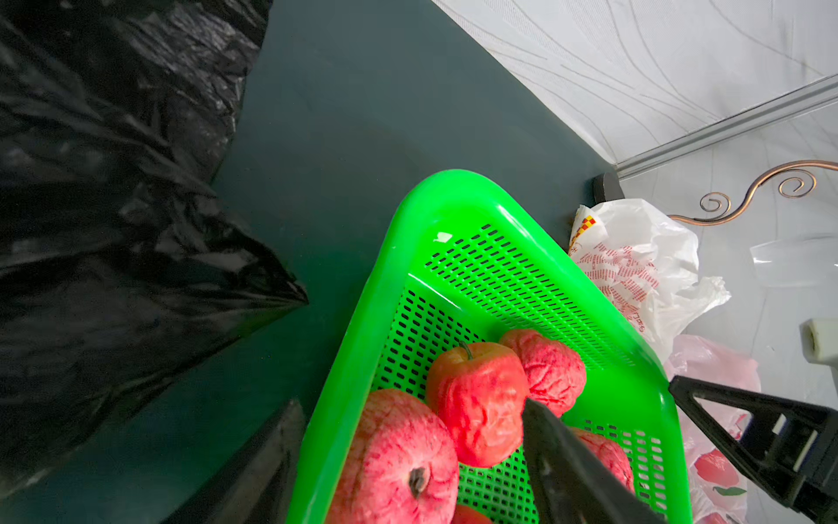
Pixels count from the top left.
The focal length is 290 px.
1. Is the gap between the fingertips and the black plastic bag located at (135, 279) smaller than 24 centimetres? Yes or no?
yes
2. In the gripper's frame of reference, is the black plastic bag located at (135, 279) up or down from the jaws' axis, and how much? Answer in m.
up: 0.034 metres
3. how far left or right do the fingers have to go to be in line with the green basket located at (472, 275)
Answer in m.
right: 0.044 metres
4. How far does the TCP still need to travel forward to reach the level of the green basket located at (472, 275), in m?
approximately 0.131 metres
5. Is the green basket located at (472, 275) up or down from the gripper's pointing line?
down
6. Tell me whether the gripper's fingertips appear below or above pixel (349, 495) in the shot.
above
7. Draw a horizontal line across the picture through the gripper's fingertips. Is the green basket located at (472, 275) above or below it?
above
